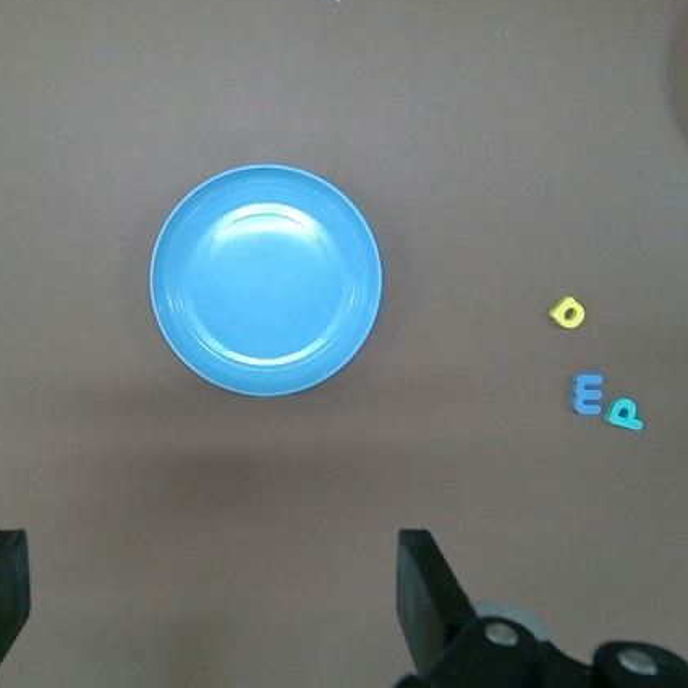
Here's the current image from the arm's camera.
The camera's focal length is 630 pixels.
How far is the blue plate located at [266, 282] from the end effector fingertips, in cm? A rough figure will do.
40 centimetres
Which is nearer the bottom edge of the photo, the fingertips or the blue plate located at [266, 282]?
the fingertips
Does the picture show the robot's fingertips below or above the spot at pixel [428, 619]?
above
